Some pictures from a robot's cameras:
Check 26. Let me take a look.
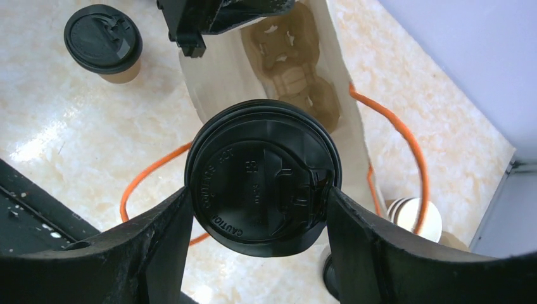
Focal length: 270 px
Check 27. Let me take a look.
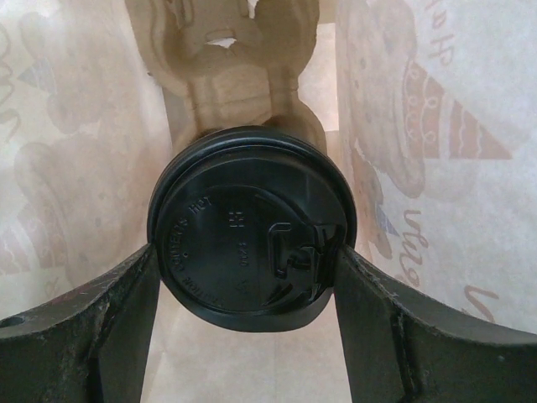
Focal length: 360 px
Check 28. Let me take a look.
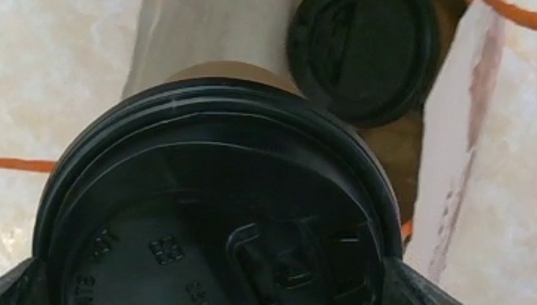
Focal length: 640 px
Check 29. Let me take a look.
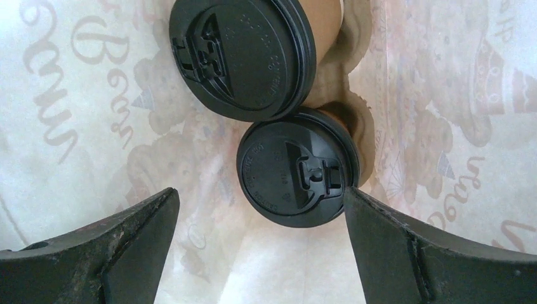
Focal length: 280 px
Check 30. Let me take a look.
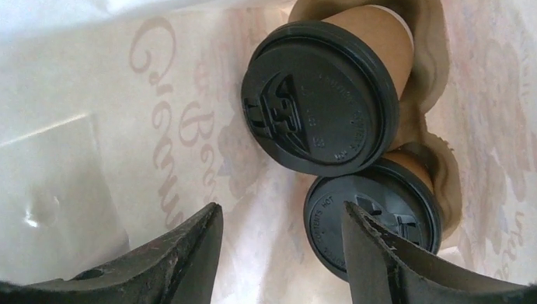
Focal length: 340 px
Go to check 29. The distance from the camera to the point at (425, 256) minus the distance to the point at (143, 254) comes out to -0.030 metres.
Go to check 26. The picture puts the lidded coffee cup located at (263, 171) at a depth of 0.138 metres.
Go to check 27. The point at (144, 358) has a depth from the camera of 0.121 metres.
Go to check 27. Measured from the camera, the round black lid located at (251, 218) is 0.136 metres away.
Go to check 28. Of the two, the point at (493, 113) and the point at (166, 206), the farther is the point at (493, 113).
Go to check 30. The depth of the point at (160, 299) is 0.078 metres.
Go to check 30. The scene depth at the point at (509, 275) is 0.127 metres.
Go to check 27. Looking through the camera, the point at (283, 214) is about 0.135 metres away.
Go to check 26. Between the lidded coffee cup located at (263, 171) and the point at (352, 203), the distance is 0.046 metres.
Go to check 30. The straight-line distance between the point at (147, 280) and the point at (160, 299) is 0.009 metres.
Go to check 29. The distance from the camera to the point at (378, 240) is 0.104 metres.
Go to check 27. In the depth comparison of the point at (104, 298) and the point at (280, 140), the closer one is the point at (104, 298).
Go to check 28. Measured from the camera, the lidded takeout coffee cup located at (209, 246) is 0.136 metres away.
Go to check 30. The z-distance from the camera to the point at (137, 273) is 0.074 metres.
